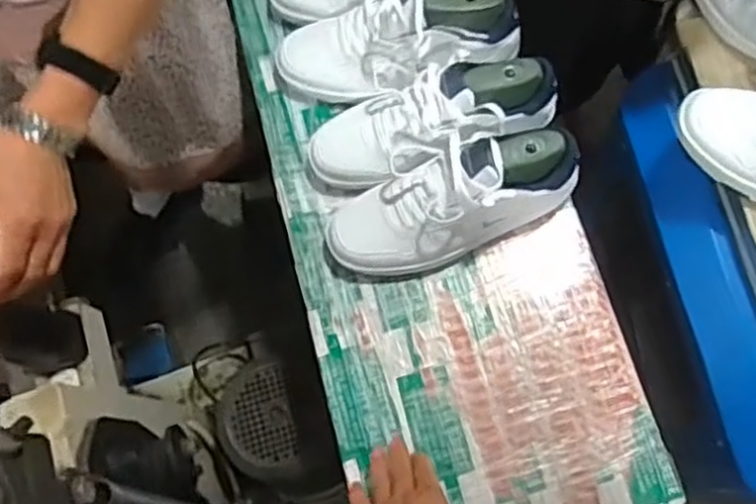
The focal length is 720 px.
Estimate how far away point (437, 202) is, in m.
0.691
